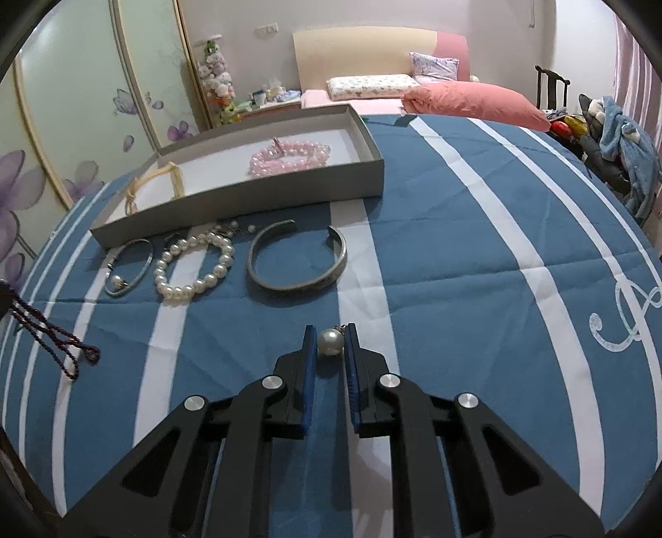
farther of the surface at x=268, y=65 and the surface at x=511, y=404: The surface at x=268, y=65
the surface at x=511, y=404 ↔ the surface at x=245, y=118 distance: 208.9 centimetres
the surface at x=291, y=180 depth from viewpoint: 18.7 centimetres
depth order the surface at x=245, y=118 vs the surface at x=473, y=127 - farther: The surface at x=245, y=118
